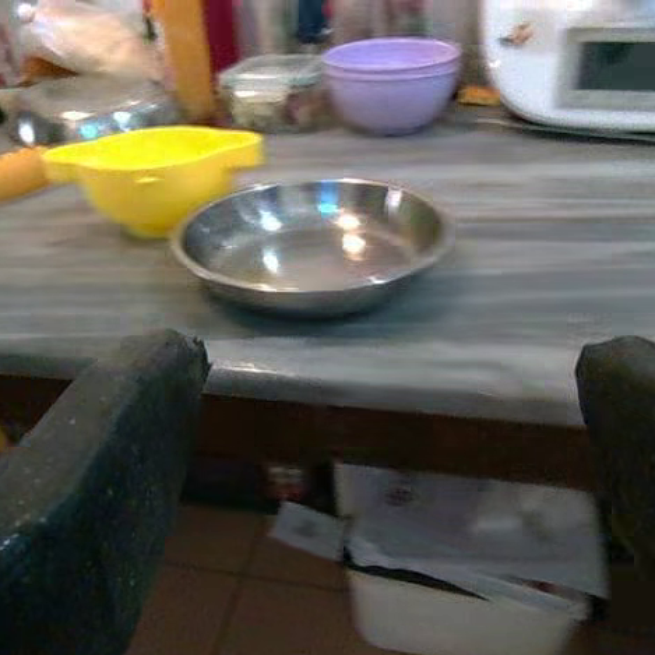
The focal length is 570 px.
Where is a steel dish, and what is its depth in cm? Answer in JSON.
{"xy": [306, 243], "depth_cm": 36.5}
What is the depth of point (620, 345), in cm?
9.3
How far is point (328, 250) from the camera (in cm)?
36.2
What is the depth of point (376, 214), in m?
0.37
